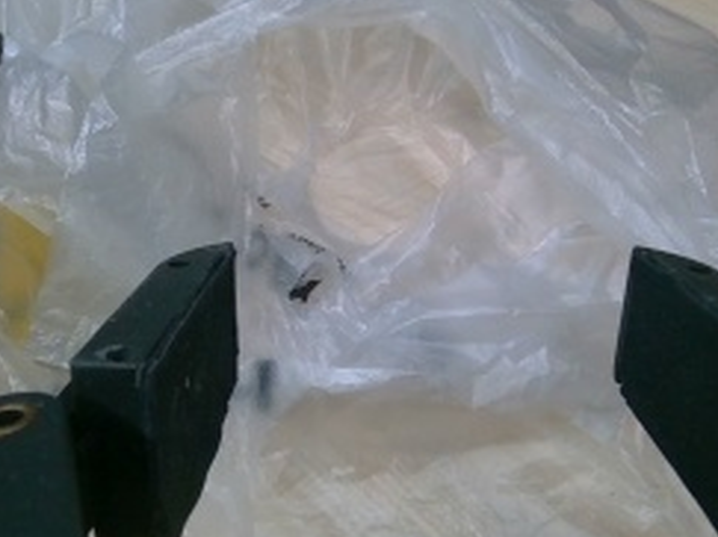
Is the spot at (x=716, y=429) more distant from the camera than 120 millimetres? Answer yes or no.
No.

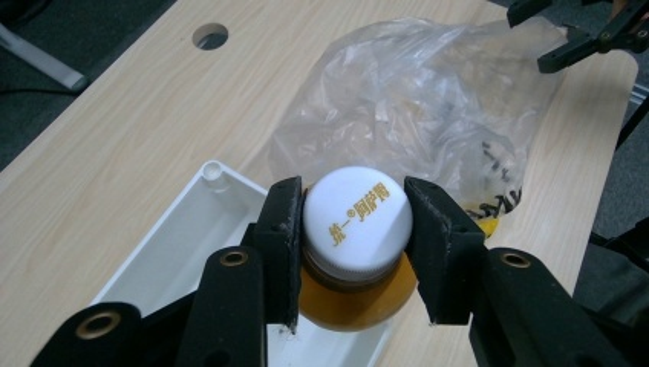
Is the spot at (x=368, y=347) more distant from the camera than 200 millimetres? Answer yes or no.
Yes.

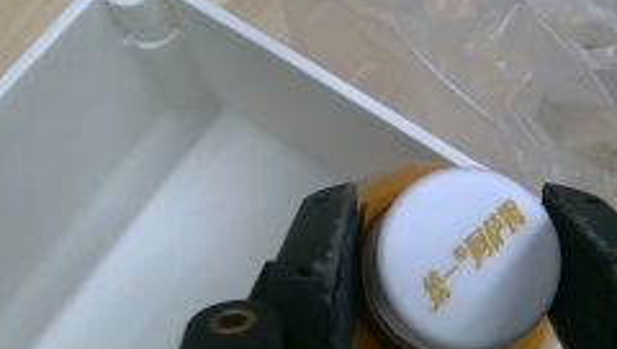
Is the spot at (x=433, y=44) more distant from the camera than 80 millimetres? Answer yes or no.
Yes.

